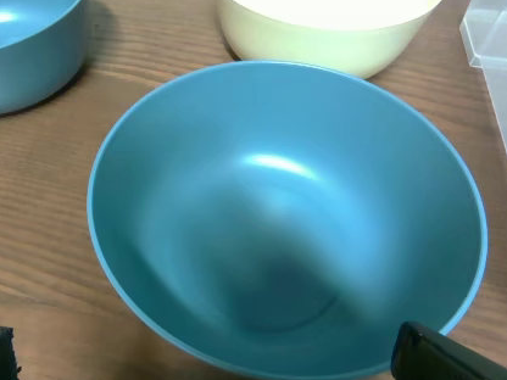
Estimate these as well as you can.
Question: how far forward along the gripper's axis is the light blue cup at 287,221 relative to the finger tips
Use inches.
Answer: Roughly 5 in.

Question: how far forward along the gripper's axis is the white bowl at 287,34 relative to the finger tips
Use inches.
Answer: Roughly 8 in.

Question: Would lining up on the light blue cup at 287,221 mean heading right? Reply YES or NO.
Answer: YES

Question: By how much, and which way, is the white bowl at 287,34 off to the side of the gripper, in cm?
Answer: 6 cm right.

